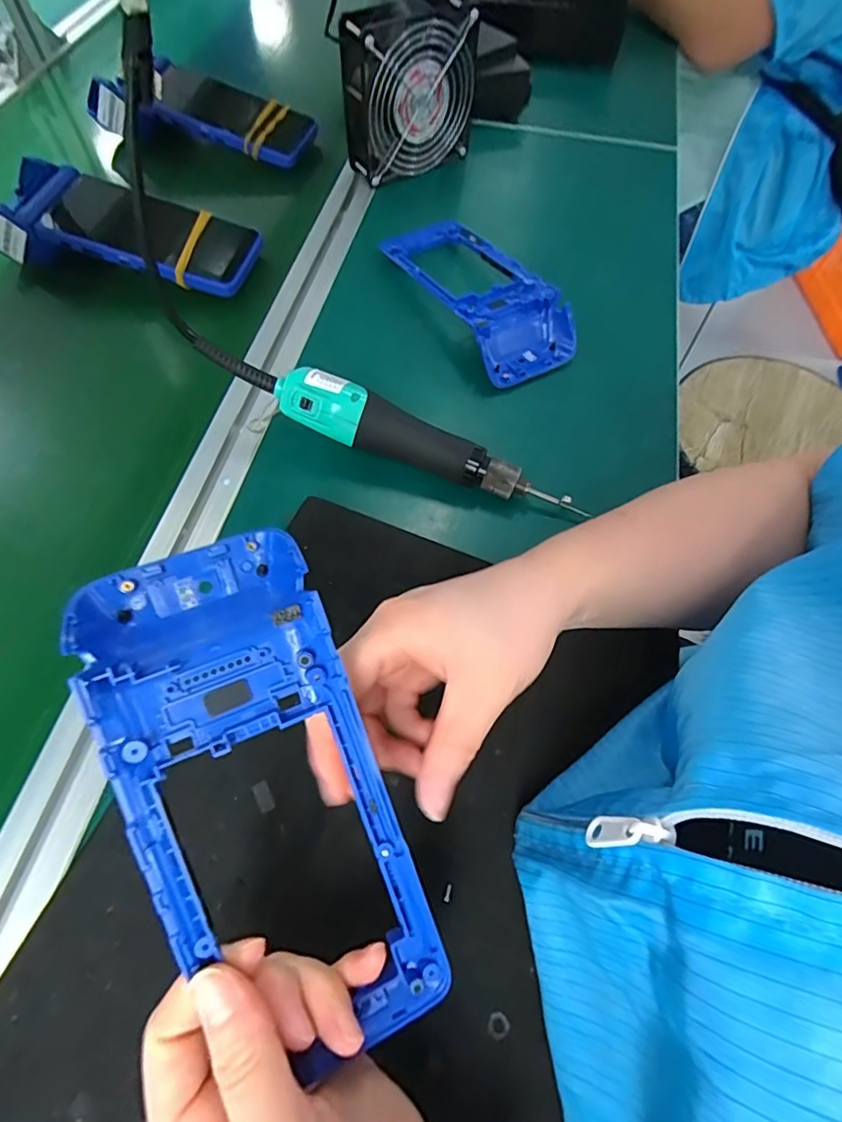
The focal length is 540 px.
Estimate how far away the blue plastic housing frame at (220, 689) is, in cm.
20.3
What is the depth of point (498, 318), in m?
0.430
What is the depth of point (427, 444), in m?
0.346
